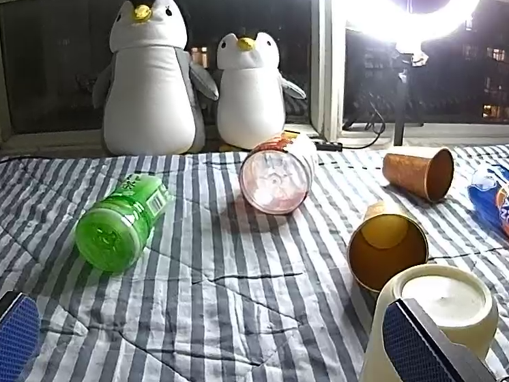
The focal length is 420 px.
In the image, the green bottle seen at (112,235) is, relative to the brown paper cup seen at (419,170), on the left.
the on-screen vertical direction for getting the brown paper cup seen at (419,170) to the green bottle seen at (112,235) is down
